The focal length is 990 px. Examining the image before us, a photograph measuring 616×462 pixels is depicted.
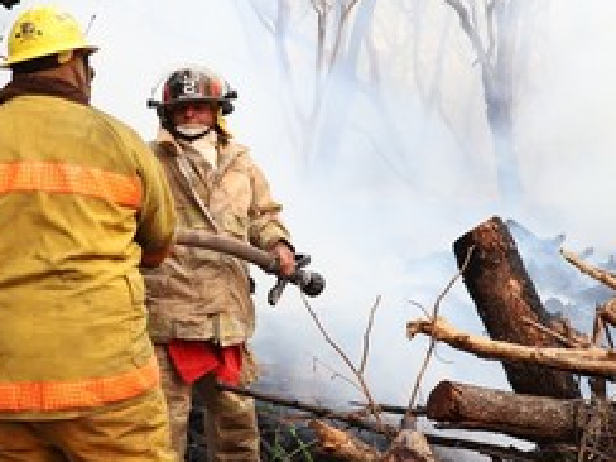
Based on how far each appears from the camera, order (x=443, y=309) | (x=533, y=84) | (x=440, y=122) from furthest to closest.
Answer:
(x=440, y=122) > (x=533, y=84) > (x=443, y=309)

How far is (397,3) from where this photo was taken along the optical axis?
72.2ft

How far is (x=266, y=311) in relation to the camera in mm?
7957

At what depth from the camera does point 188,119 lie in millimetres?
4096

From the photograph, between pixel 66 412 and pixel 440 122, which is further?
pixel 440 122

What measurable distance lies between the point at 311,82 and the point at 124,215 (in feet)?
38.9

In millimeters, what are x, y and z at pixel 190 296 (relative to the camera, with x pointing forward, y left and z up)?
(3922, 473, -262)

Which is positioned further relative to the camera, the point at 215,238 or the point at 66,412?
the point at 215,238

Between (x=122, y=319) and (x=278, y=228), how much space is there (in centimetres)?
144

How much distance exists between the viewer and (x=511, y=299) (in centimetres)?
386

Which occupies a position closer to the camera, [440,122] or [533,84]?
[533,84]

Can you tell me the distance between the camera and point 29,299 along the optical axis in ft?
8.75

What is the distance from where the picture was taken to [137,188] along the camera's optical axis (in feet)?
9.45

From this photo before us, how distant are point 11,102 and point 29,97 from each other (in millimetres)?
57

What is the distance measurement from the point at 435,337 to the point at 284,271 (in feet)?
2.65

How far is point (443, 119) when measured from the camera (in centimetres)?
2328

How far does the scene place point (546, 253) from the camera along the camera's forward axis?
10.5m

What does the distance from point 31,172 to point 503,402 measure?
171cm

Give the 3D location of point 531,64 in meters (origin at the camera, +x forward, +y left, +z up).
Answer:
(16.98, -3.76, 2.83)

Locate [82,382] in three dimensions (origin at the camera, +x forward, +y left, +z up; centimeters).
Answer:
(266, 62, -41)

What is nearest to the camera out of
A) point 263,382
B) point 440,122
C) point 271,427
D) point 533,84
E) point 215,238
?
point 215,238

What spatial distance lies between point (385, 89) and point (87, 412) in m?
19.5

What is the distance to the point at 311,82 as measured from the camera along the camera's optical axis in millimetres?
14504
